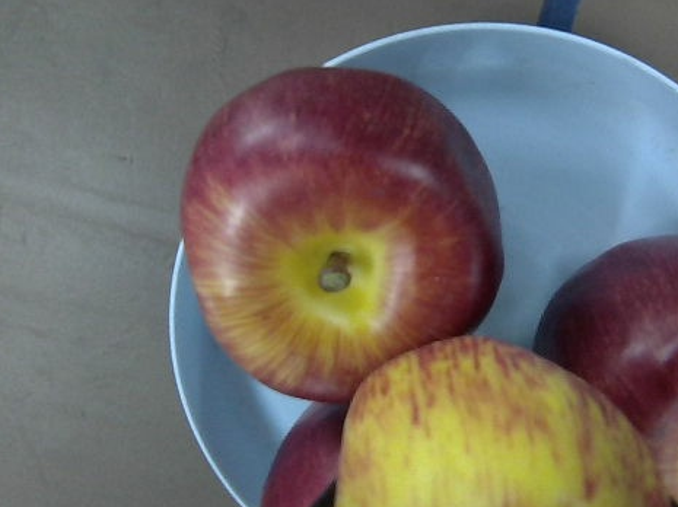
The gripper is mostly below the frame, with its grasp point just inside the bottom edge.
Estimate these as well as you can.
lateral gap from the gripper to the glossy grey-white round plate located at <621, 139> = right: 4.1 centimeters
Up/down to aim the gripper at the glossy grey-white round plate located at <621, 139> (camera frame) = up
required vertical gripper shift to the apple located at <499, 475>, wrist frame = up: 2.9 centimeters
the glossy grey-white round plate located at <621, 139> camera distance = 19.3 centimeters
